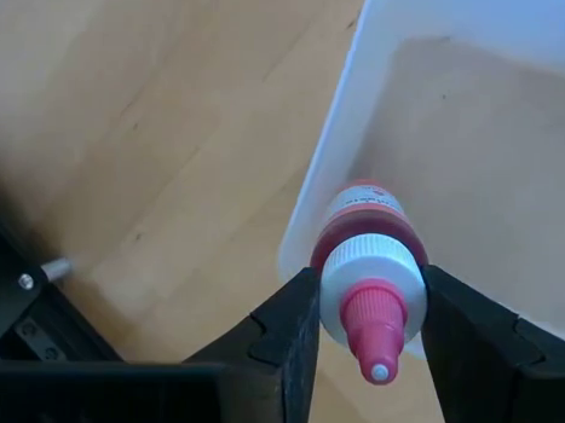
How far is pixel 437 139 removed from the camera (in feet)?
0.604

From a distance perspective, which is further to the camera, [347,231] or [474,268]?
[474,268]

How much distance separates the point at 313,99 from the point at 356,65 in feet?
0.088

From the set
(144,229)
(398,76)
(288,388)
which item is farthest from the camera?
(144,229)

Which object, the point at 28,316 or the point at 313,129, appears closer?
the point at 313,129

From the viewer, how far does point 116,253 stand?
0.851 feet

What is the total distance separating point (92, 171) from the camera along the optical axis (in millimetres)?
251

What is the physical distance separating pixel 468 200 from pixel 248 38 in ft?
0.456

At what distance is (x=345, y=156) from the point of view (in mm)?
201

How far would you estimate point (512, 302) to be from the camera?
0.618ft

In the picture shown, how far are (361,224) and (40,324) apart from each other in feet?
0.814

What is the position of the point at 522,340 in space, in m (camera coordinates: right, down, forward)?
(0.039, 0.021, 0.060)

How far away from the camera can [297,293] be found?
0.280 feet

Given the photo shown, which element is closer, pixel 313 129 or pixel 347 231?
pixel 347 231

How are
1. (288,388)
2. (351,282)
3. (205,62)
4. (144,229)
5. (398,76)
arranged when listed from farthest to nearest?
1. (144,229)
2. (205,62)
3. (398,76)
4. (351,282)
5. (288,388)

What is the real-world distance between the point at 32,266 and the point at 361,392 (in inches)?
8.47

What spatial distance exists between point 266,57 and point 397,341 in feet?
0.544

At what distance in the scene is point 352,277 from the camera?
95 millimetres

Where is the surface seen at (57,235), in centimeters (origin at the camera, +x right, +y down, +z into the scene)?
(-14.7, 1.6, 27.1)

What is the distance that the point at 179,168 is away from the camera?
0.764 feet

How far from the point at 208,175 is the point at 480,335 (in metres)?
0.186

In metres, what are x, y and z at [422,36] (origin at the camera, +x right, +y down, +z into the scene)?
(0.066, -0.082, 0.177)

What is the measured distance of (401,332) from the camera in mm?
83
